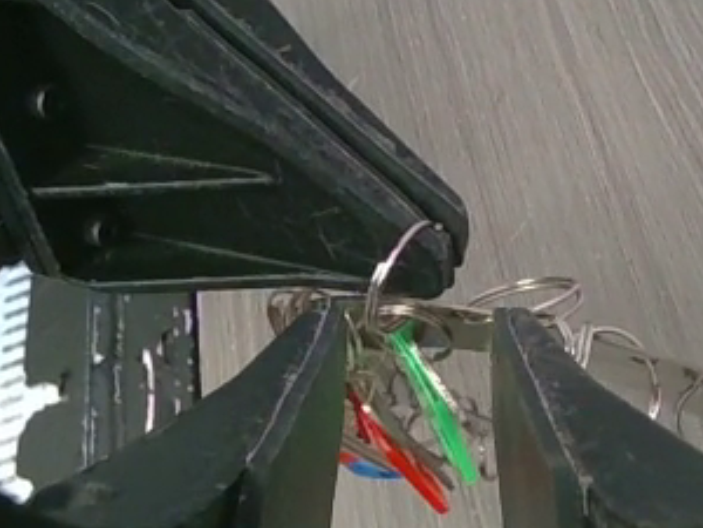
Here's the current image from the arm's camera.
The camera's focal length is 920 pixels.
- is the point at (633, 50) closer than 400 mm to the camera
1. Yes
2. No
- 2
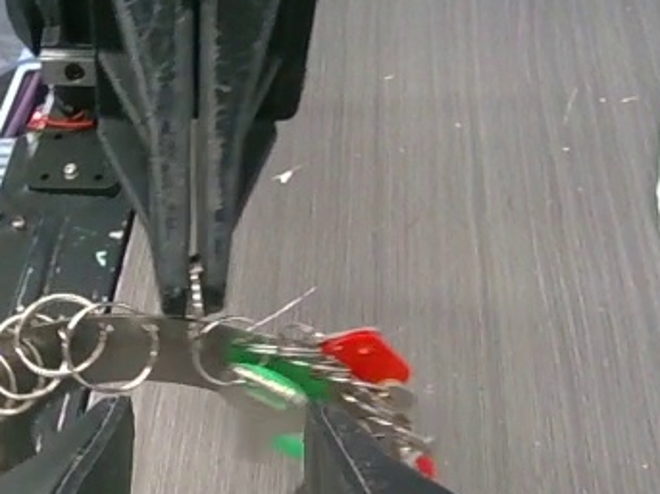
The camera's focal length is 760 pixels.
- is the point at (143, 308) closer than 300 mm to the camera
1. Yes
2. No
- 2
